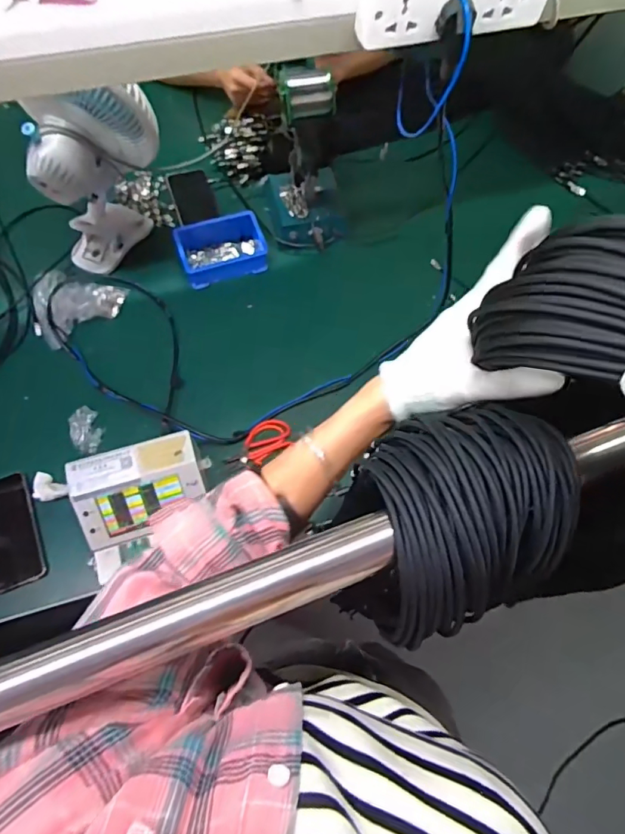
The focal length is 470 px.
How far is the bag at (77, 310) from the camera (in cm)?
81.5
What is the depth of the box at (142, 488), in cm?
67.2
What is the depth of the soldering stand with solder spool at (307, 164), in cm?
80.7
